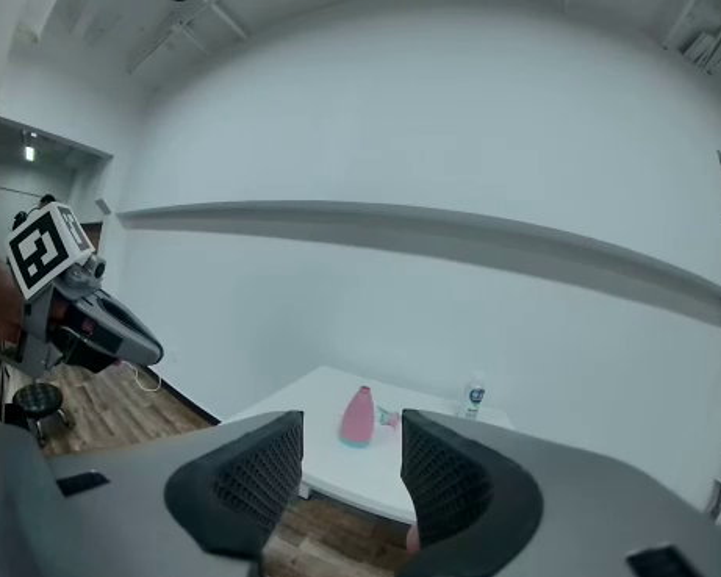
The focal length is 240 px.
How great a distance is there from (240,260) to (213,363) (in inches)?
28.26

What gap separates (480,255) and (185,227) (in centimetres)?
200.5

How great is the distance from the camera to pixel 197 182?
133.1 cm

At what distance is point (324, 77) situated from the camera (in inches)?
41.71

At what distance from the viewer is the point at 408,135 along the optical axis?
899 millimetres

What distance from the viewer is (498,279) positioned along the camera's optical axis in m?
0.910

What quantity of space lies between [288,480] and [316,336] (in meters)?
1.086

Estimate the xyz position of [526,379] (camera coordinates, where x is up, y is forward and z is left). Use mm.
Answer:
(-370, 837, -688)

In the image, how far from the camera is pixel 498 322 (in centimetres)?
89.6

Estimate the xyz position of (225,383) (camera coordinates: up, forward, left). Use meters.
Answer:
(-0.613, 1.339, 0.865)

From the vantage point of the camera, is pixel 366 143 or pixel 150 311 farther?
pixel 150 311

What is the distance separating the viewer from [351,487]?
0.389m

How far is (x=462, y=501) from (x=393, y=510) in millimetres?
462

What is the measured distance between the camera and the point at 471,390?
0.703 meters

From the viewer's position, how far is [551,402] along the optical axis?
0.791 m

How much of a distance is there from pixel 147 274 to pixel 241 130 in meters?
1.592

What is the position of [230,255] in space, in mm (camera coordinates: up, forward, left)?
(211, 1379, 817)

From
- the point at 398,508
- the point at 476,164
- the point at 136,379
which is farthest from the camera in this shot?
the point at 136,379

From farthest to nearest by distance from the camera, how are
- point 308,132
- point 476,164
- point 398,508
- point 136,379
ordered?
point 136,379 → point 308,132 → point 476,164 → point 398,508

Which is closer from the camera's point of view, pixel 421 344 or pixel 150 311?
pixel 421 344

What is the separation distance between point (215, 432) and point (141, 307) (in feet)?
8.706

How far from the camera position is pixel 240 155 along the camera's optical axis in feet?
3.961
